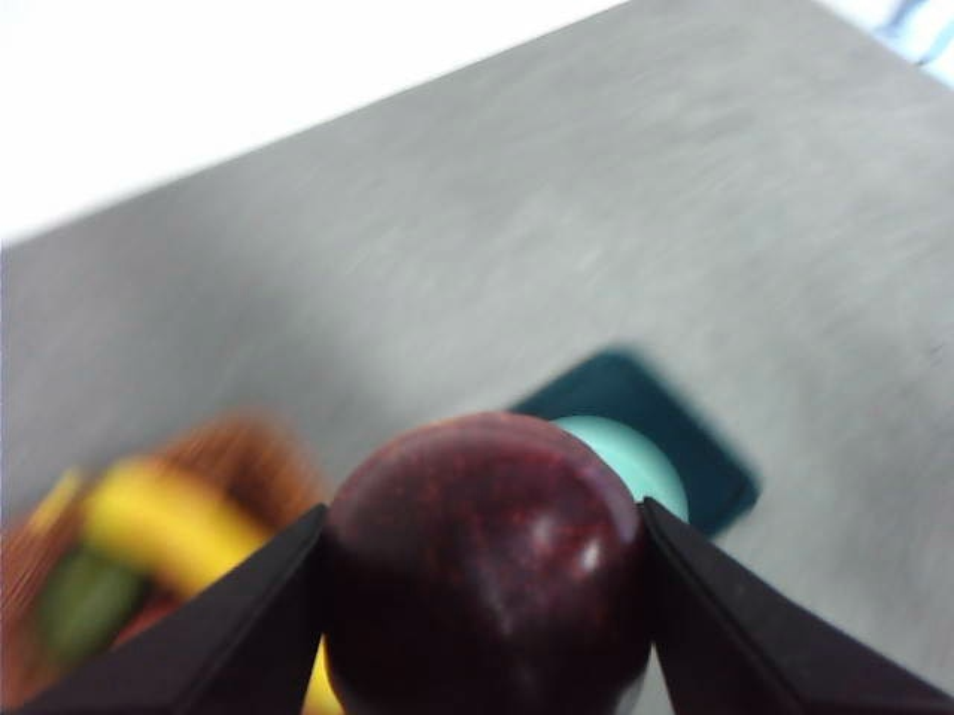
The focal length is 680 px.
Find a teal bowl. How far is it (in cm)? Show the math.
Position in the image: (640, 455)
Opposite edges: (586, 416), (689, 515)
Apparent size = √((689 - 586)² + (515 - 416)²) = 143 px
Physical size ≈ 10.3 cm
Depth = focal length · physical size / apparent size = 680 · 10.3 / 143 = 49.0 cm
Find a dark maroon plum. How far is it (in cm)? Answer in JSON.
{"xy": [485, 572], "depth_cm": 9.2}
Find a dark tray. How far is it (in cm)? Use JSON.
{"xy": [708, 464], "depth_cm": 51.3}
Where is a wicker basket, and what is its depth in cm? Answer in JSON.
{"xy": [246, 449], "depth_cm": 42.5}
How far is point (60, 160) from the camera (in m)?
0.527
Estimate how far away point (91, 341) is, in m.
0.518
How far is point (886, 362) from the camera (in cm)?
58.2
